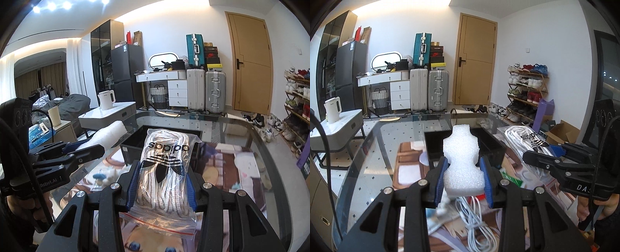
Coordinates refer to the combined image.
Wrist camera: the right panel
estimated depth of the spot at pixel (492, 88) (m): 2.696
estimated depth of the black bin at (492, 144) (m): 0.312
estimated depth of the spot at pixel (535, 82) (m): 1.293
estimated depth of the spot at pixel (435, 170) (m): 0.095
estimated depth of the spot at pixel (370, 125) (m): 1.380
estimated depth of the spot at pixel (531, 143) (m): 0.154
